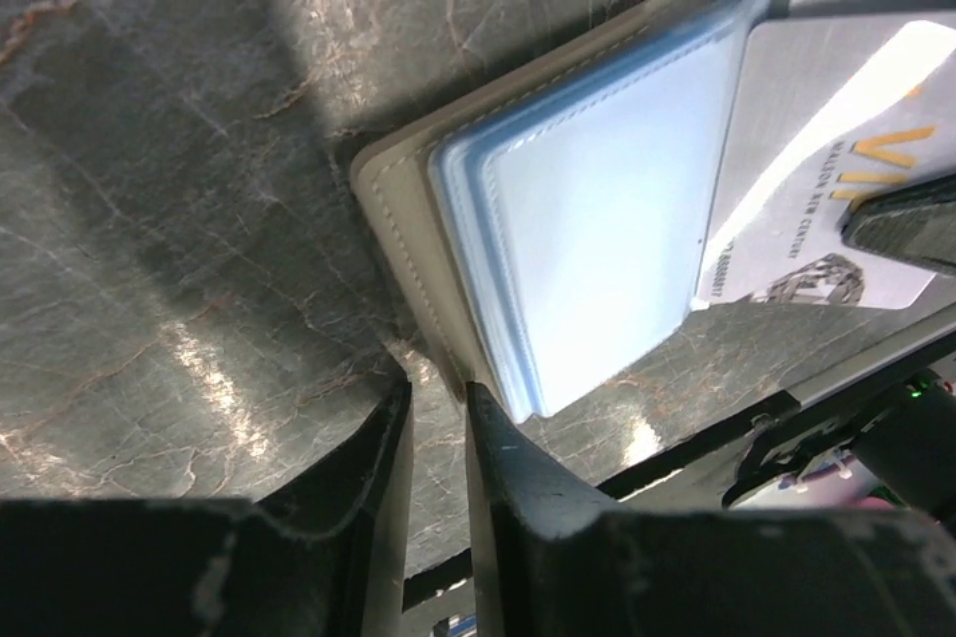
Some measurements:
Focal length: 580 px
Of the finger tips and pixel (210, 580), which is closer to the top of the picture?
the finger tips
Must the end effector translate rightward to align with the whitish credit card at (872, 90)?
yep
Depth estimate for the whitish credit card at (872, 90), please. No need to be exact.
109 mm
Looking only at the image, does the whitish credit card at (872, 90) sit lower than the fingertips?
nope
